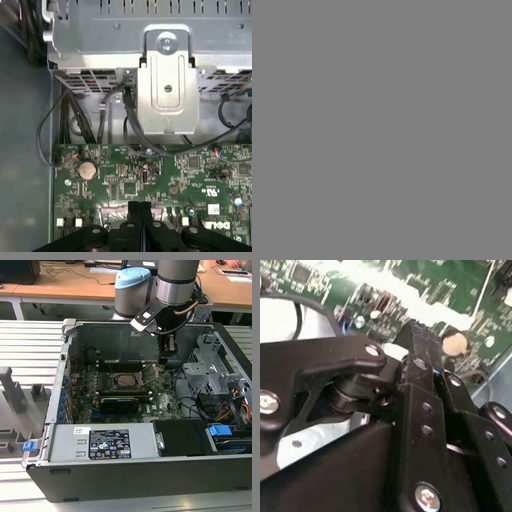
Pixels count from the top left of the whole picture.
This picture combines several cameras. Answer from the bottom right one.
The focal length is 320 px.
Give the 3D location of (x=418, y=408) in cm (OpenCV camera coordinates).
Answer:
(0.9, 0.6, 9.1)

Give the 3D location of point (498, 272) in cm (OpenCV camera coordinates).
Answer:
(7.6, -7.7, 20.9)

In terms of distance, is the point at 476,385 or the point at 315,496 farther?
the point at 476,385

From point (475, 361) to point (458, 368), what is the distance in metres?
0.01

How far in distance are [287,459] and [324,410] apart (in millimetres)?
119

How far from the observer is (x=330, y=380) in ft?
0.36

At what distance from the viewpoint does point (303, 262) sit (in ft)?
0.70

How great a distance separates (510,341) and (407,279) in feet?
0.31

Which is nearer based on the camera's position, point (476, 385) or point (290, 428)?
point (290, 428)

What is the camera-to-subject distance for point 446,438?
4.21 inches

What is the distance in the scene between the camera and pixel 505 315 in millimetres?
231

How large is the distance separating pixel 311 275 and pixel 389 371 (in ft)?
0.43

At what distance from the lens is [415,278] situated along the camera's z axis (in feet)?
0.71

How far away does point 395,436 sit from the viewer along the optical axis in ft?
0.27

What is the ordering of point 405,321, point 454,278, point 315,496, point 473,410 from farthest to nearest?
point 405,321
point 454,278
point 473,410
point 315,496

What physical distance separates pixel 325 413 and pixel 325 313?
0.13m

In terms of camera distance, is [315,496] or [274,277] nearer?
[315,496]

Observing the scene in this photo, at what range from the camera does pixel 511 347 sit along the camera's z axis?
0.804 ft

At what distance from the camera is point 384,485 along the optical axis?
70mm

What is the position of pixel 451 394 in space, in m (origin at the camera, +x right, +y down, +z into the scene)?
(0.025, 0.003, 0.120)

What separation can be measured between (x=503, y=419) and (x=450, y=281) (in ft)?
0.44

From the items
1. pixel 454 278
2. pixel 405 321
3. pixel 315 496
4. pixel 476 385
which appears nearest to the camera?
pixel 315 496

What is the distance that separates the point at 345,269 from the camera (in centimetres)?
21.5
